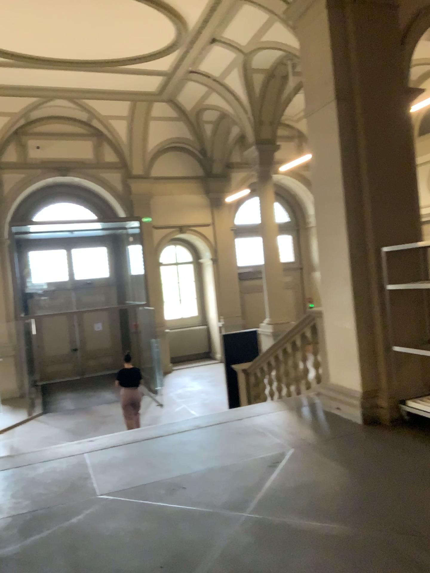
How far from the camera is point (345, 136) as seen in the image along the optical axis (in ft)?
15.4

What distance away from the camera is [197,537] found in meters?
2.82

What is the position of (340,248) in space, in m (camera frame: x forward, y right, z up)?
(4.87, 1.25, 0.37)

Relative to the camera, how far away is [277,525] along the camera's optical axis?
287cm

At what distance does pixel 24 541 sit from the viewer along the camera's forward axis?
9.69 feet

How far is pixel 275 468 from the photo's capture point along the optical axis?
146 inches

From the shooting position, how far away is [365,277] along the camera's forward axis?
466cm

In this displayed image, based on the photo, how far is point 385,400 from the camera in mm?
4664

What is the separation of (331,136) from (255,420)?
293cm

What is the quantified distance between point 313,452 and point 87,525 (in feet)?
6.07

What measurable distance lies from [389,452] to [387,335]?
4.00 ft

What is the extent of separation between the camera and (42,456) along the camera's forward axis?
14.5 feet

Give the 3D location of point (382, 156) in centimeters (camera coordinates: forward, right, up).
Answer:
(460, 159, 122)

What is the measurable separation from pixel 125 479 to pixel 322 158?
11.3 ft

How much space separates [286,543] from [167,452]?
176 cm

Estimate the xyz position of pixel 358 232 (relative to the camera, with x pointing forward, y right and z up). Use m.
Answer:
(4.64, 1.37, 0.50)

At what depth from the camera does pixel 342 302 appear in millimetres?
4996
